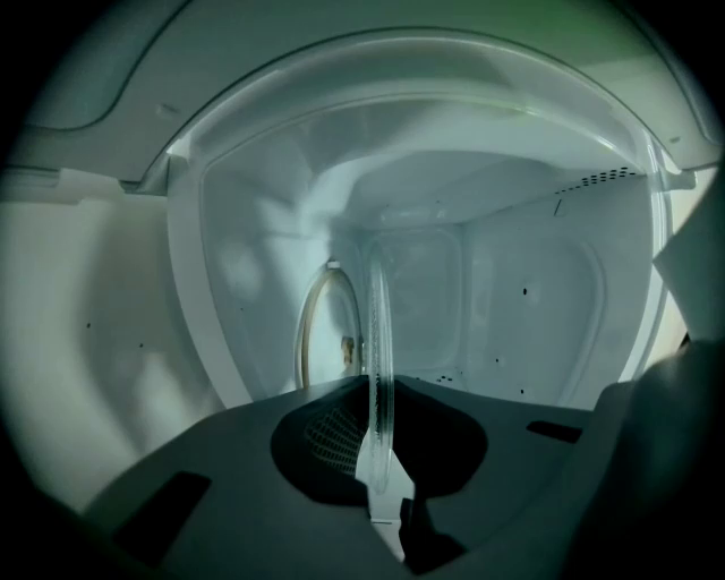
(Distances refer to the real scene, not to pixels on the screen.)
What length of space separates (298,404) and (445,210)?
243 mm

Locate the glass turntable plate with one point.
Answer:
(376, 340)

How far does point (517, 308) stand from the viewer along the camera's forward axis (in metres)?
0.163

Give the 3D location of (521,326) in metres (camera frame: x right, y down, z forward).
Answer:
(0.177, 0.045, 0.155)

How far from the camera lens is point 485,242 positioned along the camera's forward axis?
211mm

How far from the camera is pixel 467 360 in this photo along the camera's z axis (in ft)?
0.868

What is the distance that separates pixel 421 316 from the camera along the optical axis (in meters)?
0.293

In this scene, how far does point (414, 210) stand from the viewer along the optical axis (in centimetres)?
20.5

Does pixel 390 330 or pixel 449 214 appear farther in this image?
pixel 390 330

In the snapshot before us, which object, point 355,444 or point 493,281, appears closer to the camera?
point 355,444

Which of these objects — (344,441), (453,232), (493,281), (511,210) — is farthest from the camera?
(453,232)

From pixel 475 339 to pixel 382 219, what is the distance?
9.36 inches

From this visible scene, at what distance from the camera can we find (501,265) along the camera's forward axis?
186 millimetres

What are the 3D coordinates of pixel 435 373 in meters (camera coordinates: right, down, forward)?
(0.132, 0.165, 0.299)

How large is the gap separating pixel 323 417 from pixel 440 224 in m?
0.275

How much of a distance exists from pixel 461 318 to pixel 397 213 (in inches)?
8.26

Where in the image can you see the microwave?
[532, 293]

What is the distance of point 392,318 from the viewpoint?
11.85 inches

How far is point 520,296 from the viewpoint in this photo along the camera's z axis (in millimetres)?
157
